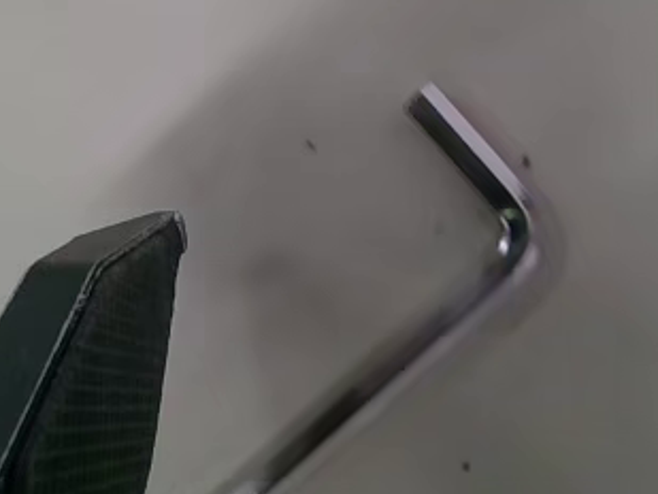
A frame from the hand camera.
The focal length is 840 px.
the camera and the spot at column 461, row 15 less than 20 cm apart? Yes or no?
yes

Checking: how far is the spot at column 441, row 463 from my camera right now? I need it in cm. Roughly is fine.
11 cm

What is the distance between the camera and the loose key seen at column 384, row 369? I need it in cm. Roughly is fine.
11 cm

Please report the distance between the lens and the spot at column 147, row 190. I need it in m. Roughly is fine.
0.12 m

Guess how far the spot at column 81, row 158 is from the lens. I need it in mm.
124 mm

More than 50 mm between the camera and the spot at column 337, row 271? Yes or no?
yes

